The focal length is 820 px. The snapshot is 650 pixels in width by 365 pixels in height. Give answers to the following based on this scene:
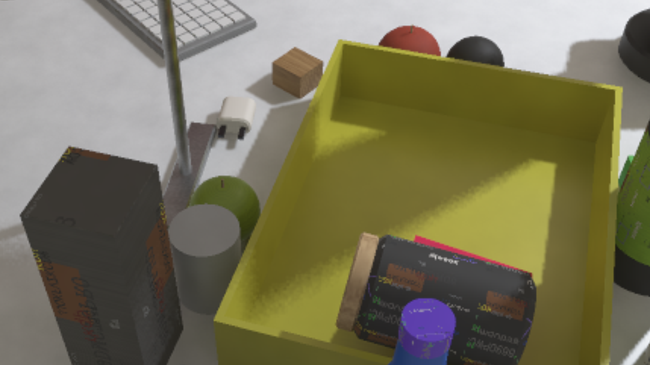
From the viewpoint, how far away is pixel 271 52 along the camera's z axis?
1029 millimetres

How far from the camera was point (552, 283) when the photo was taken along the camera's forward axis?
776 mm

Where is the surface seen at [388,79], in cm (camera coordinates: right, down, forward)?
(7.0, -11.4, 93.3)

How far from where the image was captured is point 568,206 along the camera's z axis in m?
0.849

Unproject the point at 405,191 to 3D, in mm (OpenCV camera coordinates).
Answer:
(82, 10, 857)

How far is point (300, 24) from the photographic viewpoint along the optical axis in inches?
42.23

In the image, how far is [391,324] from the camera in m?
0.614

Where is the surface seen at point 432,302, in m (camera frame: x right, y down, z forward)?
(0.061, 0.068, 0.469)

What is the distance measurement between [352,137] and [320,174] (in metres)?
0.070

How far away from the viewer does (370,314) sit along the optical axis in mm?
613

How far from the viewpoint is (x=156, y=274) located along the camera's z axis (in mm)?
628

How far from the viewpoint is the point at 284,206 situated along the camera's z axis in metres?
0.786

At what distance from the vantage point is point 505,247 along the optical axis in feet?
2.644
